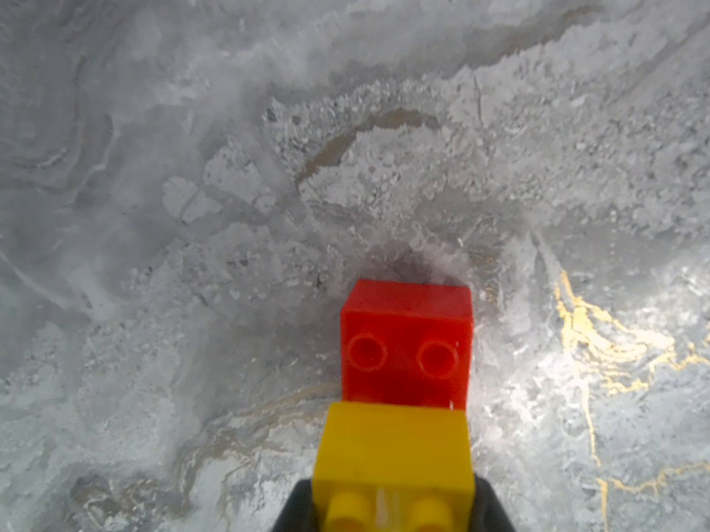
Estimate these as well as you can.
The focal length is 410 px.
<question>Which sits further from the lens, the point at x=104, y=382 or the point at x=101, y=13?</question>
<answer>point at x=104, y=382</answer>
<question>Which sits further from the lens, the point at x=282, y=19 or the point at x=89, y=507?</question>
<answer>point at x=89, y=507</answer>
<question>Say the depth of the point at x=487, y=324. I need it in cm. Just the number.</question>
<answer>11.3</answer>
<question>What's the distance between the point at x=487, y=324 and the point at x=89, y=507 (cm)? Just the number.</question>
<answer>15.6</answer>
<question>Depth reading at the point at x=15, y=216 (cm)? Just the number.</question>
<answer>13.1</answer>
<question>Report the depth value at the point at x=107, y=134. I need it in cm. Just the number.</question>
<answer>11.9</answer>
